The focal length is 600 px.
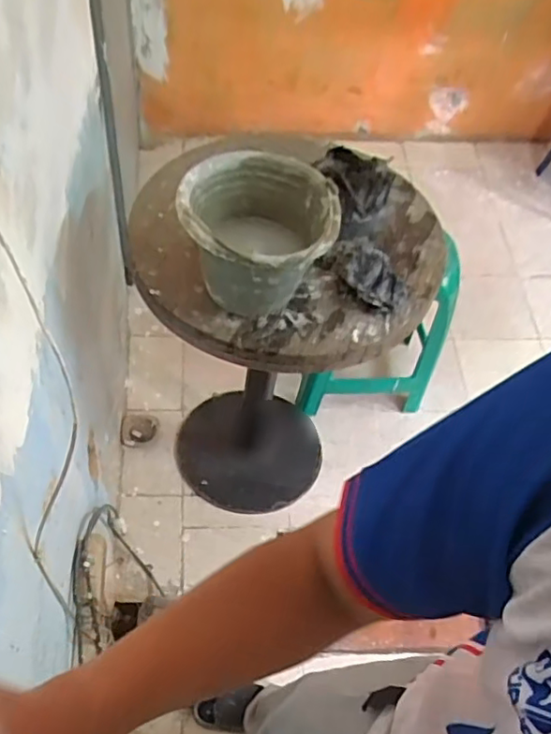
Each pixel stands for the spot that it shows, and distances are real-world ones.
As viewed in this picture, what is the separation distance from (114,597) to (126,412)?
609 mm

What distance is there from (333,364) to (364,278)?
16.1cm

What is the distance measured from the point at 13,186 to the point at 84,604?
2.269 feet

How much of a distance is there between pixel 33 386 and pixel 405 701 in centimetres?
67.4

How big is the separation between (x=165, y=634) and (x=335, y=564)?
0.423 ft

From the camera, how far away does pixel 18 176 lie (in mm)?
875

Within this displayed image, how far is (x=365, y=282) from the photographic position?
1.12 metres

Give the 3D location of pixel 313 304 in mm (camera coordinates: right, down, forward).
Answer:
(57, -86, 1120)

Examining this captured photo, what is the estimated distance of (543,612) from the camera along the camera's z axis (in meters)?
0.23

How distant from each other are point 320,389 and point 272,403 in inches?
5.77

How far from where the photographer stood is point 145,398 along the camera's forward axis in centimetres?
192.9

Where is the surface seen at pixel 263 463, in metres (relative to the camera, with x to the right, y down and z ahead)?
(-0.042, 0.306, 1.766)

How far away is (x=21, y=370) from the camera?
834mm

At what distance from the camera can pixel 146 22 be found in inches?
105.37

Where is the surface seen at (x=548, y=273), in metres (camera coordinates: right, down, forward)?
(0.975, -0.278, 2.472)

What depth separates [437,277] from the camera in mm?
1205

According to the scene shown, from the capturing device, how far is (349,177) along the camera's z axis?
1.18m

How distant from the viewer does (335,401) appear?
6.098 feet
